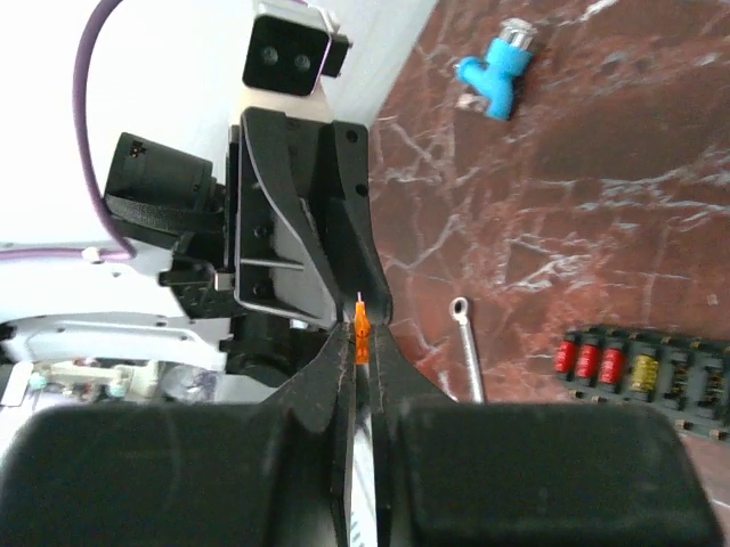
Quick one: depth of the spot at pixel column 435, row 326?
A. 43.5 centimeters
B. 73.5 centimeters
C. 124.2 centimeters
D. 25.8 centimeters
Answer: A
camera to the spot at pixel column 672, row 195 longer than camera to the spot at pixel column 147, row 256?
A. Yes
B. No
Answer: B
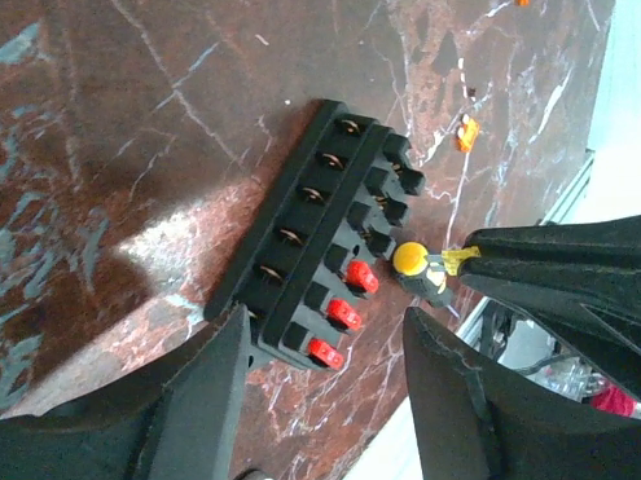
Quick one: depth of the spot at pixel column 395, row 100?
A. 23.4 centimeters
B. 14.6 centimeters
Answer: A
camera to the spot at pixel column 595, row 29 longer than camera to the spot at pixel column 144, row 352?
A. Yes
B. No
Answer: A
